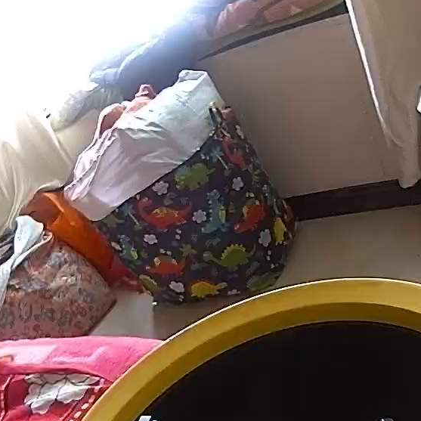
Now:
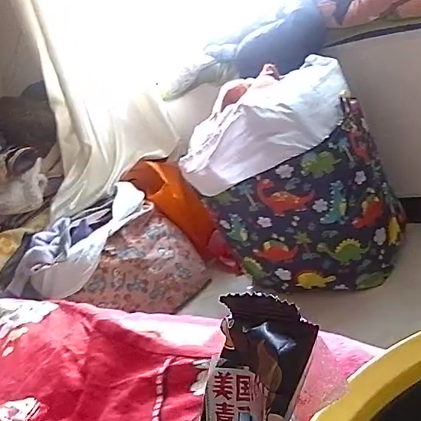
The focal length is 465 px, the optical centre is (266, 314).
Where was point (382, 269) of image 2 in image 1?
[272, 269]
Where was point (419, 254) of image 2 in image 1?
[309, 250]
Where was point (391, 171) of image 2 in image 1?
[276, 173]
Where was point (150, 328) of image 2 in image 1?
[8, 352]
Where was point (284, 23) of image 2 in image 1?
[157, 42]
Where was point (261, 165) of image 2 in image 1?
[138, 185]
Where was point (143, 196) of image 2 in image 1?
[43, 228]
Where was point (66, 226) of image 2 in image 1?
out of view
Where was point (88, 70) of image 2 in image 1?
out of view
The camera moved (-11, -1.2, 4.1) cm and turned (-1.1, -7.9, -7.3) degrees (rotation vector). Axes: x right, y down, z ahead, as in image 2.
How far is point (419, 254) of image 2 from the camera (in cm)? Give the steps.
Match in image 1: (309, 250)
Lens distortion: too large to triangulate
Depth ≈ 134.8 cm
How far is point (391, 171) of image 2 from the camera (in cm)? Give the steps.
Match in image 1: (276, 173)
Lens distortion: too large to triangulate
Depth ≈ 140.8 cm
